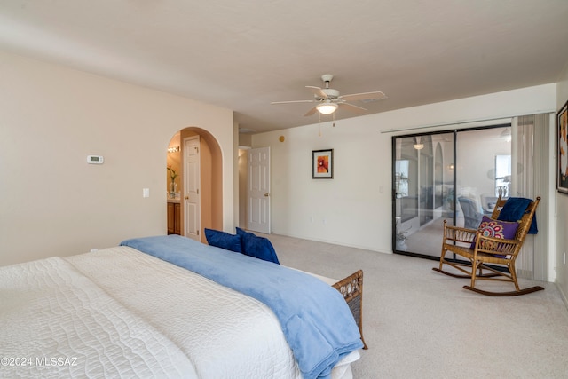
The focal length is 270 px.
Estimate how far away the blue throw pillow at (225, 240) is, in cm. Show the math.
Edges: (205, 236), (241, 244)
Actual size ≈ 29.8 cm
Size in the image = √((241 - 205)² + (244 - 236)²) = 37 px
Distance = focal length · actual size / size in the image = 270 · 29.8 / 37 = 217.5 cm
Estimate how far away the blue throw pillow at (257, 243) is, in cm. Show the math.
Edges: (236, 227), (279, 263)
Actual size ≈ 41.6 cm
Size in the image = √((279 - 236)² + (263 - 227)²) = 56 px
Distance = focal length · actual size / size in the image = 270 · 41.6 / 56 = 200.6 cm
